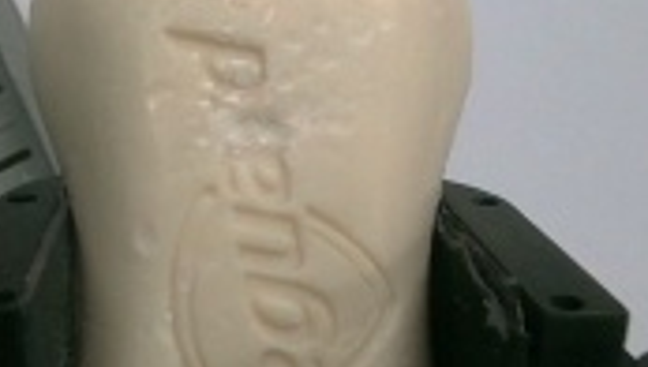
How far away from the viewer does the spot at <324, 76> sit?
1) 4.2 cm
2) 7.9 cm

2

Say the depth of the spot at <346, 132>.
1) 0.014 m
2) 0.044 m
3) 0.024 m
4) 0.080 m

4

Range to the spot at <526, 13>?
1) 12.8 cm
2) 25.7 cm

2

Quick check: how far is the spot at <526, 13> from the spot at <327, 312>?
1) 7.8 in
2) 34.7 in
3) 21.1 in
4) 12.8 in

1

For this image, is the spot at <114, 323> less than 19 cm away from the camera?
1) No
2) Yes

2

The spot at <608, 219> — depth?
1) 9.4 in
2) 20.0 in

1

